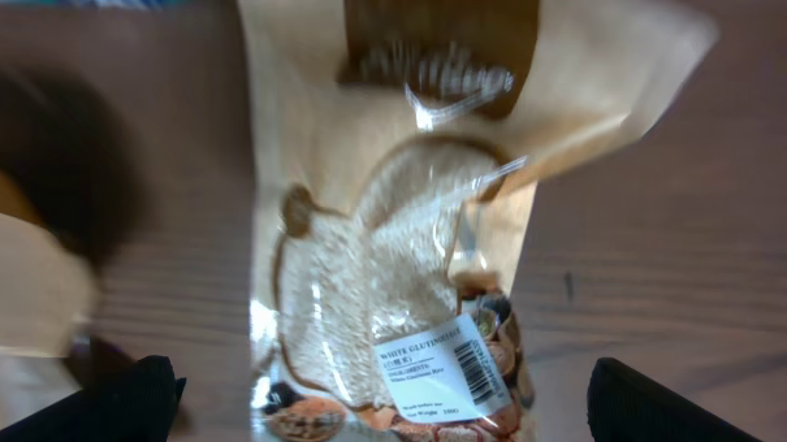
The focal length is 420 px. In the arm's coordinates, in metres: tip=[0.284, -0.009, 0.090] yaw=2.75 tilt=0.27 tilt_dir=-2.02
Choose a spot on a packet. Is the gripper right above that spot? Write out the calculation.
Packet: pixel (436, 100)
Going straight down, the gripper lands at: (367, 278)
Error right in the picture ≈ 0.025 m
Error up in the picture ≈ 0.071 m
Picture right, in the arm's axes = (cos(yaw), sin(yaw)) = (cos(2.75), sin(2.75)) = (-0.924, 0.382)
Picture up, in the arm's axes = (-sin(yaw), cos(yaw)) = (-0.382, -0.924)
Move = error right × picture right + error up × picture up = 0.025 × (-0.924, 0.382) + 0.071 × (-0.382, -0.924) = (-0.050, -0.056) m
New position = tip + move = (0.284, -0.009) + (-0.050, -0.056) = (0.234, -0.065) m
Distance to move = √((-0.050)² + (-0.056)²) = 0.075 m
Lined up (within 0.02 m)? 0.075 ≥ 0.02, so no
